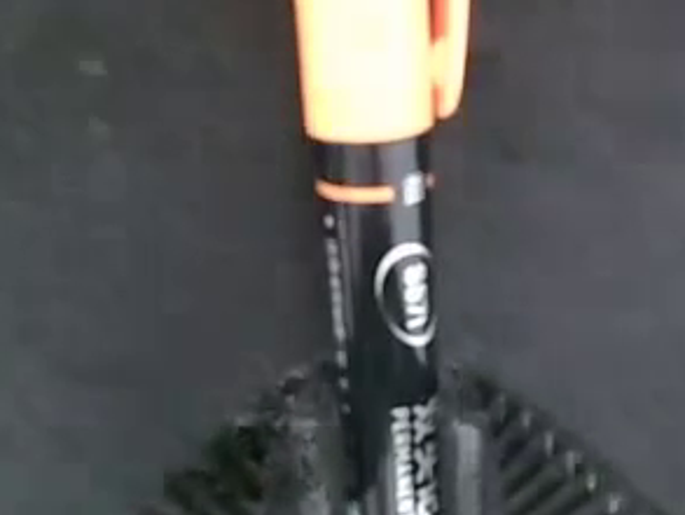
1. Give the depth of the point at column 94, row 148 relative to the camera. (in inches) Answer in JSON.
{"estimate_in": 5.2}
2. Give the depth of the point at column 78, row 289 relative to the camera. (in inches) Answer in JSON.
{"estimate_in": 5.4}
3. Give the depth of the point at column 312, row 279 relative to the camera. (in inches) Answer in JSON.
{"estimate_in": 5.4}
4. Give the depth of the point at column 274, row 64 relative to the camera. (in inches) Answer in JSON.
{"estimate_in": 5.0}
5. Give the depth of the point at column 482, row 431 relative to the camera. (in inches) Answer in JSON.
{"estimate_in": 4.6}
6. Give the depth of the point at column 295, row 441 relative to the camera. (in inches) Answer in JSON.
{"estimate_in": 4.6}
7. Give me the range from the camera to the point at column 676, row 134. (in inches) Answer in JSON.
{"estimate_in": 4.9}
